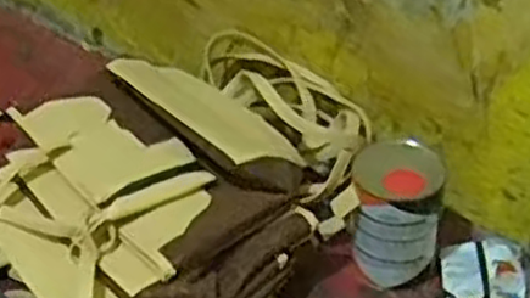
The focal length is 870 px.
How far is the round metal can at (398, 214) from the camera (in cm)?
94.3
